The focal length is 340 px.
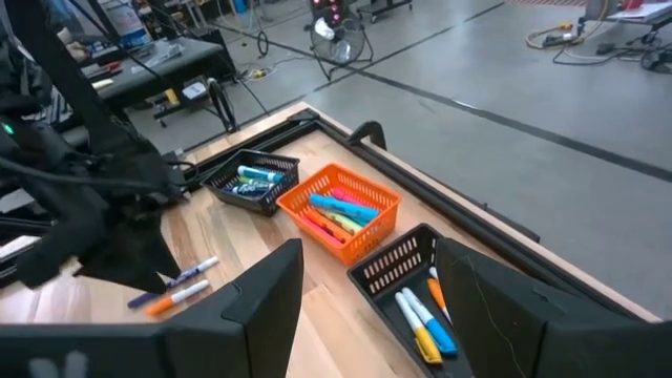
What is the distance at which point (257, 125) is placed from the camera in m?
0.855

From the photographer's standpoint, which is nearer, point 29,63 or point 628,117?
point 29,63

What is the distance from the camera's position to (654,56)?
221.7cm

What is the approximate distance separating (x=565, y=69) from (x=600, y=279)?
1.840m

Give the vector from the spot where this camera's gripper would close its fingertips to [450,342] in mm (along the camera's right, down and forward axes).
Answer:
(100, 130, 221)

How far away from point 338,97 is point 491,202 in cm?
176.3

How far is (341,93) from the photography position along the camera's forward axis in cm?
301.7

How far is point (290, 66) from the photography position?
3.964 m

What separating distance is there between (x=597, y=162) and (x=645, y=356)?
2.036m

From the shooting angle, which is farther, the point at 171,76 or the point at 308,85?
the point at 308,85

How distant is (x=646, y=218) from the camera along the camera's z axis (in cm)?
134.3

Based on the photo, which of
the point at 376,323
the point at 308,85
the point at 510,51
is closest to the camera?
the point at 376,323

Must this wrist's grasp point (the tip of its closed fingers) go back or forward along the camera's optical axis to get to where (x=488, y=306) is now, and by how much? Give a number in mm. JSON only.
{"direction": "back", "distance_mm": 33}

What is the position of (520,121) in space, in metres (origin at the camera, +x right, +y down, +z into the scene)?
(1.119, -0.421, 2.070)

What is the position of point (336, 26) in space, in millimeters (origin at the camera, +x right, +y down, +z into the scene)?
(-7, -1596, 3314)

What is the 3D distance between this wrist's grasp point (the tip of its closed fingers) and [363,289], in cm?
29.3

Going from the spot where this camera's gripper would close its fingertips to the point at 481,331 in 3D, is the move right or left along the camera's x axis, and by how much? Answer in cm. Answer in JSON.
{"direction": "right", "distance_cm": 2.3}

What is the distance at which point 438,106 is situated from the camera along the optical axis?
2.445m

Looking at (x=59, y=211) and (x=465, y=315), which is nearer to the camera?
(x=465, y=315)

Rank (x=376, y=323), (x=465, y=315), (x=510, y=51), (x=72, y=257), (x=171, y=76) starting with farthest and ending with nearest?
1. (x=510, y=51)
2. (x=171, y=76)
3. (x=376, y=323)
4. (x=72, y=257)
5. (x=465, y=315)

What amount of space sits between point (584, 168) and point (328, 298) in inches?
68.24

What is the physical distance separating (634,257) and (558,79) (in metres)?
1.573

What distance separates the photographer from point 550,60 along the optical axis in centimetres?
259.0

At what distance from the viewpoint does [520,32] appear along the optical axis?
3137 millimetres

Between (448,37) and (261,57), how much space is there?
7.683 feet

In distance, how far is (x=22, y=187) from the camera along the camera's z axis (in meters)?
0.301

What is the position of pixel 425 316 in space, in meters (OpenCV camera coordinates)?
(0.092, 0.132, 0.354)
